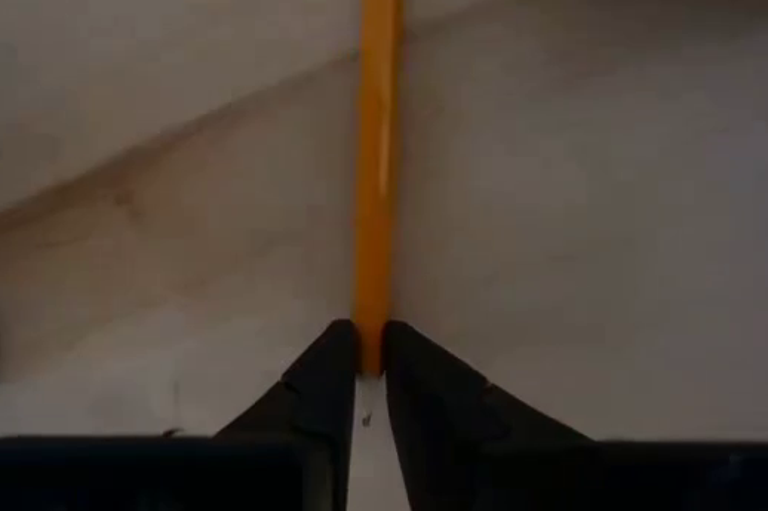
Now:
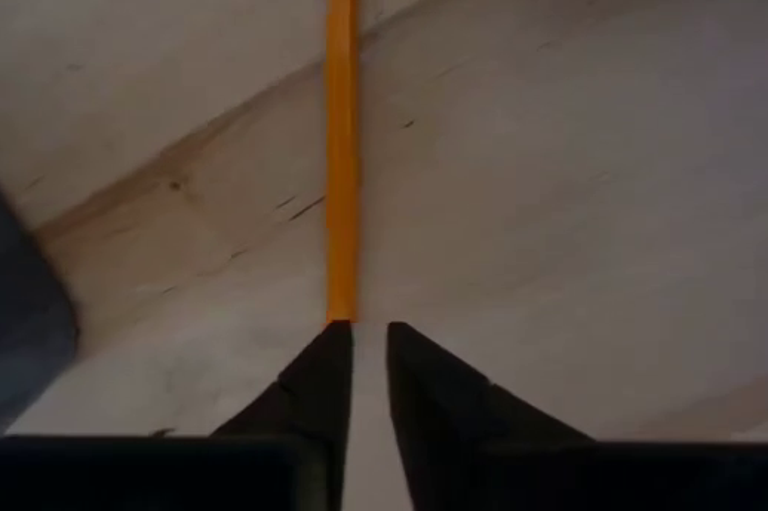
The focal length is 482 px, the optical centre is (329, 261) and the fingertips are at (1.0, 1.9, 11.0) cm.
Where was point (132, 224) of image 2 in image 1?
[65, 238]
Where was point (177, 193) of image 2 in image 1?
[120, 208]
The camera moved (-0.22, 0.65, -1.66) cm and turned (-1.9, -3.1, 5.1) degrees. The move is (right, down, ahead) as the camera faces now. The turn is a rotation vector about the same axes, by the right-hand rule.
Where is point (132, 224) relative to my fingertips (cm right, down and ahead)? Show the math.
In image 1: (65, 238)
Lens distortion: small
With the camera's turn undone = (65, 238) rotated by (1.9, 3.1, -5.1) degrees = (96, 245)
Shift in x = 96 - 132 = -36 px
Pixels from centre = 96 - 329 = -233 px
Depth = (focal length * move right - pixels from centre * move ahead) / shift = (482 * (-0.22) - (-233) * (-1.66)) / (-36) = (-106.04 - 386.78) / (-36) = -492.82 / (-36) = 13.7 cm
Right of the camera = (x - centre x) * depth / focal length = (132 - 329) * 13.7 / 482 = -5.6 cm
Down from the camera = (y - centre y) * depth / focal length = (224 - 261) * 13.7 / 482 = -1.1 cm
From the fingertips = (right, down, depth) - fingertips = (-5.6, -1.1, 13.7) - (1.0, 1.9, 11.0) = (-6.6, -3.0, 2.7) cm
Is that point where the fingertips would close? no
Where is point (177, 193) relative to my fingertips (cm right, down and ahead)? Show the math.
In image 1: (120, 208)
Lens distortion: small
With the camera's turn undone = (120, 208) rotated by (1.9, 3.1, -5.1) degrees = (145, 210)
Shift in x = 145 - 177 = -32 px
Pixels from centre = 145 - 329 = -184 px
Depth = (focal length * move right - pixels from centre * move ahead) / shift = (482 * (-0.22) - (-184) * (-1.66)) / (-32) = (-106.04 - 305.44) / (-32) = -411.48 / (-32) = 12.9 cm
Right of the camera = (x - centre x) * depth / focal length = (177 - 329) * 12.9 / 482 = -4.1 cm
Down from the camera = (y - centre y) * depth / focal length = (193 - 261) * 12.9 / 482 = -1.8 cm
From the fingertips = (right, down, depth) - fingertips = (-4.1, -1.8, 12.9) - (1.0, 1.9, 11.0) = (-5.1, -3.7, 1.9) cm
Is that point where the fingertips would close? no
